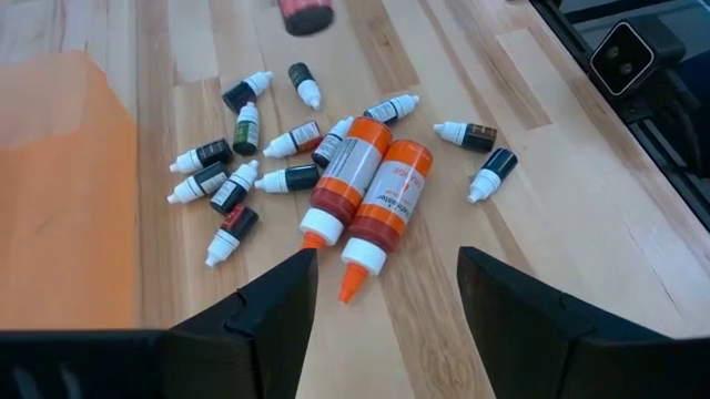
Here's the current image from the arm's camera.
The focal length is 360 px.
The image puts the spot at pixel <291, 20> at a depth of 369 millimetres.
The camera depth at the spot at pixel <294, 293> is 80 millimetres.
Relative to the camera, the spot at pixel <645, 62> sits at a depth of 263 millimetres.
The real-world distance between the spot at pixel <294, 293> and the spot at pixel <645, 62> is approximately 317 millimetres.
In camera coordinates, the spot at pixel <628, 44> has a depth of 272 millimetres.
